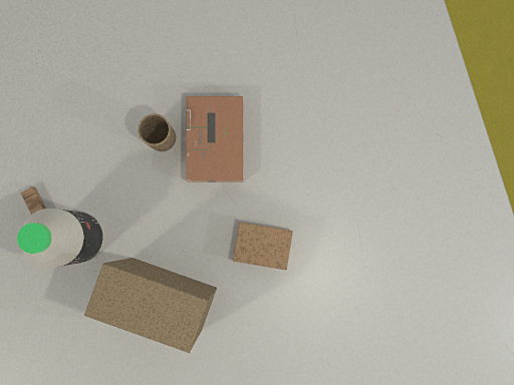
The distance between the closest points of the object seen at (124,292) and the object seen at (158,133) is 14 cm.
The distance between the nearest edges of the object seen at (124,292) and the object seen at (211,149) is 11 cm.
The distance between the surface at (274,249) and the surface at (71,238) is 24 cm.
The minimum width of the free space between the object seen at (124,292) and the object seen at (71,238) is 4 cm.
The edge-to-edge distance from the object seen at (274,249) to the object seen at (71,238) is 16 cm.
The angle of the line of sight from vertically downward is 4 degrees.
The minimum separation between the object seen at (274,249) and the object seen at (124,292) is 4 cm.
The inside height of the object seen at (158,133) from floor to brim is 6 cm.
